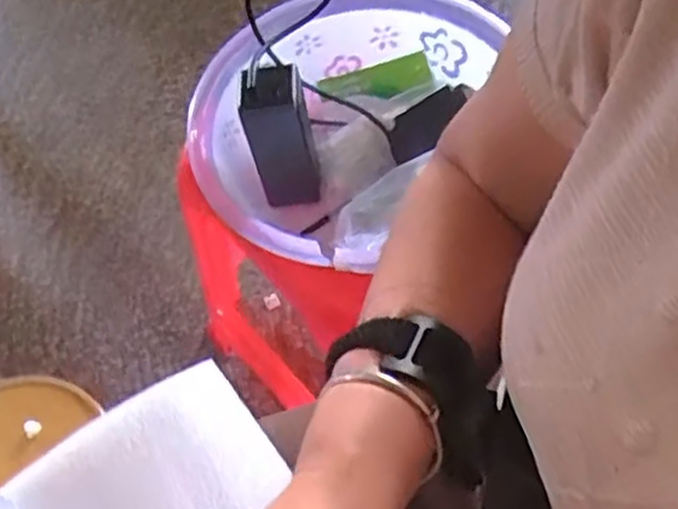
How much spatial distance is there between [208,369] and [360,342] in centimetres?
9.1

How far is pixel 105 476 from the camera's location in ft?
1.064

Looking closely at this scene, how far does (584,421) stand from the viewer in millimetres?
240

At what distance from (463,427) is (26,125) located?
1.392 metres

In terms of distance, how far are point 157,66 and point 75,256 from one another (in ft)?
1.592

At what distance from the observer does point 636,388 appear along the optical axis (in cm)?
22.4

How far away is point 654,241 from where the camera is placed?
8.73 inches

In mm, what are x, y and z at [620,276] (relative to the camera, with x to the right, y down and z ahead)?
(88, 7, 233)

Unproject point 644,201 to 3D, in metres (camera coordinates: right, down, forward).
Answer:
(0.093, -0.016, 0.226)

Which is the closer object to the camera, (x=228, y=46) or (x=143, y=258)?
(x=228, y=46)

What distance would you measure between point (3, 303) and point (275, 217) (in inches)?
29.52

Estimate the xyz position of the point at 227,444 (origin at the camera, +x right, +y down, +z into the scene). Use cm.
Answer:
(-5.1, 8.6, 34.3)

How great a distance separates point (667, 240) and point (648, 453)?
0.064 m

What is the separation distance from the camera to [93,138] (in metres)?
1.416

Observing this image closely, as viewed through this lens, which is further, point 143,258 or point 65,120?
point 65,120

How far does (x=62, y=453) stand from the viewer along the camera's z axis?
0.331 metres

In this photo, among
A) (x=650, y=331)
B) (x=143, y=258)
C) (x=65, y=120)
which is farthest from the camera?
(x=65, y=120)

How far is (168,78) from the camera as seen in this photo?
60.76 inches

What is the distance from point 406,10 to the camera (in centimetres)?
70.6

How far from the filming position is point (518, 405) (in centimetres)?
26.8

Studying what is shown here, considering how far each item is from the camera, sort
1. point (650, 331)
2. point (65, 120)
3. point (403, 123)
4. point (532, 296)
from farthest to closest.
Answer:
point (65, 120) > point (403, 123) > point (532, 296) > point (650, 331)

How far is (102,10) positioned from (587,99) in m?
1.552

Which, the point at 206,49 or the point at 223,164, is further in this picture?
the point at 206,49
